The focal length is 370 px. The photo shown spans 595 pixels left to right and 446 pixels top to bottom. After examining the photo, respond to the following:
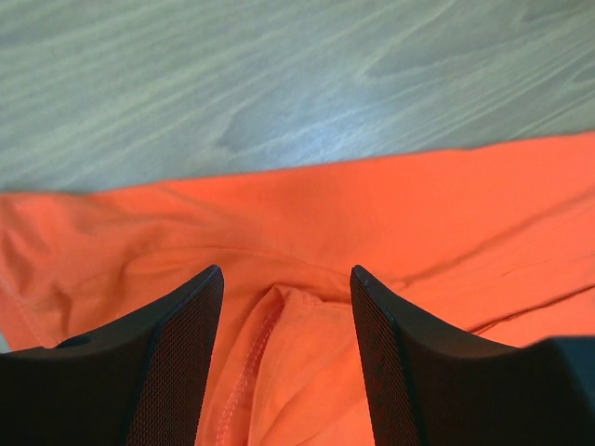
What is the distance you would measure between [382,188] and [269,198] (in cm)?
7.7

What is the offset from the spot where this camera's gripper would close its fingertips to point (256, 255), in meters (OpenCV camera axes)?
(-0.021, -0.001, 0.078)

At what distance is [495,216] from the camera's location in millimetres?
266

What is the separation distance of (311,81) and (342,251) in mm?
111

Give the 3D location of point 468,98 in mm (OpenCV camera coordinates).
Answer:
(119, -92, 256)

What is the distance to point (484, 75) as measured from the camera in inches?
10.16

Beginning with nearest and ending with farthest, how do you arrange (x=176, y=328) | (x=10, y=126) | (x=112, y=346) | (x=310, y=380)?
(x=112, y=346)
(x=176, y=328)
(x=10, y=126)
(x=310, y=380)

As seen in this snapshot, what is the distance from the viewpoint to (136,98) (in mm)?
207

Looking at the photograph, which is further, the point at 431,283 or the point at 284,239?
the point at 431,283

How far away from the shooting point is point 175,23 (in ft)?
0.687

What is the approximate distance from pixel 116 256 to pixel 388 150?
0.179 meters

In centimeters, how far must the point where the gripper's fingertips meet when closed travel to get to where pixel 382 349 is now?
6.5

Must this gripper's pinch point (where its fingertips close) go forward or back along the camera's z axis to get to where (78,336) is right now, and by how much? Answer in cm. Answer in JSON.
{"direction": "back", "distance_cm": 7.0}

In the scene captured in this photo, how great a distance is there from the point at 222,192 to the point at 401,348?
16.8 centimetres

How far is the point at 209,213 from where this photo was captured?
0.722 ft

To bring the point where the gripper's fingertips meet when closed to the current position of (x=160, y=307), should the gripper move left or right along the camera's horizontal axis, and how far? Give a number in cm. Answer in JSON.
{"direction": "left", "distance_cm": 3.2}

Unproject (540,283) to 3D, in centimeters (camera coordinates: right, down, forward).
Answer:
(18.6, 4.4, 27.8)

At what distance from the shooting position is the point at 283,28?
8.81 inches

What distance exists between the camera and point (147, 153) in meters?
0.210

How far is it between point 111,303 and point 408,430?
0.568 ft

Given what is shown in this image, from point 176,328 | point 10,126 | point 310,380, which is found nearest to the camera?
point 176,328

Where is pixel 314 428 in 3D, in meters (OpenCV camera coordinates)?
(0.010, 0.135, 0.242)

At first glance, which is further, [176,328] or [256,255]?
[256,255]

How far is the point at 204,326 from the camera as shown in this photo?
0.120 meters

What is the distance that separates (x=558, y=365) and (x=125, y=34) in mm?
243

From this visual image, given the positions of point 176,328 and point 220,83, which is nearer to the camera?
point 176,328

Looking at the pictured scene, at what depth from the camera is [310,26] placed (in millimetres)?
228
